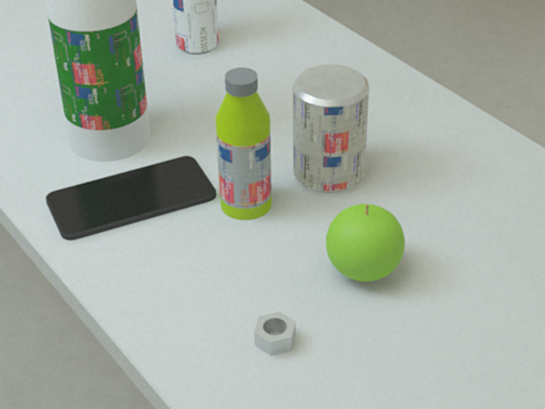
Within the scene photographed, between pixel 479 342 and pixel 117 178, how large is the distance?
40.2 cm

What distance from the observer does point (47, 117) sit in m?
1.156

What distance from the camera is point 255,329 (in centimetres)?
86.9

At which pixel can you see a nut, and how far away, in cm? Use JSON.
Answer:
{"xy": [273, 341], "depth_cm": 85.8}

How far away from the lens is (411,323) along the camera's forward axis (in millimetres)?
896

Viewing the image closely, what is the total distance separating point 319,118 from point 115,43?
0.214 metres

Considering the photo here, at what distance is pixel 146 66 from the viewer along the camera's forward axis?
1.238 meters

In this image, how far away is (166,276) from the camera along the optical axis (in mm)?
947

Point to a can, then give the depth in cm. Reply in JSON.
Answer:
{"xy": [329, 127], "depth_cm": 98.7}

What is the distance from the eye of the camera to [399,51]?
2458mm

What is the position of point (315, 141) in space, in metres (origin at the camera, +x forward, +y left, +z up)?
(1.001, -0.042, 0.061)

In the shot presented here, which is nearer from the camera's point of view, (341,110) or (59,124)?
(341,110)

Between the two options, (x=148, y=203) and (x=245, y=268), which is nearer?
(x=245, y=268)

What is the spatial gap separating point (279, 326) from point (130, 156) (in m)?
0.304

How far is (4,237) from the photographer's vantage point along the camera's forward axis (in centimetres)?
194.2

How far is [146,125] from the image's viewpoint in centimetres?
109.9

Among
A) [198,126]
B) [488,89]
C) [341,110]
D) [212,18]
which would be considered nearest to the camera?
[341,110]

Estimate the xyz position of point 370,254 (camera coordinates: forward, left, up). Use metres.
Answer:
(0.896, -0.085, -0.043)

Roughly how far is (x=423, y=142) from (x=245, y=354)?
0.357 metres
